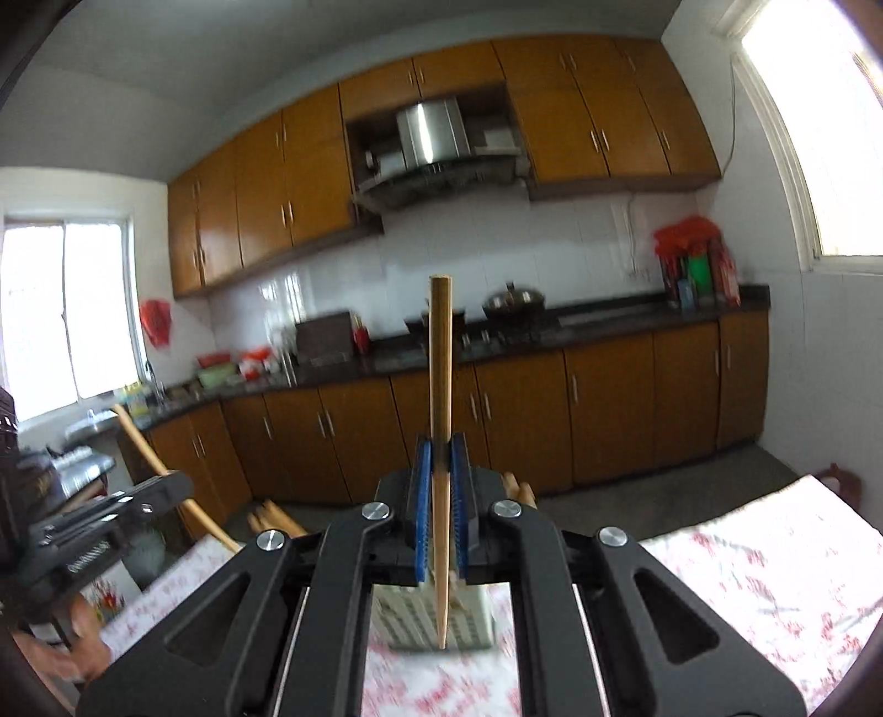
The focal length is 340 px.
what's the real distance the steel range hood at (436, 160) to the pot at (519, 299)
A. 0.41 meters
B. 0.76 meters
B. 0.76 meters
How long is the pot at (519, 299), as best you can tell?
A. 0.28 meters
B. 0.48 meters
C. 0.81 meters
A. 0.28 meters
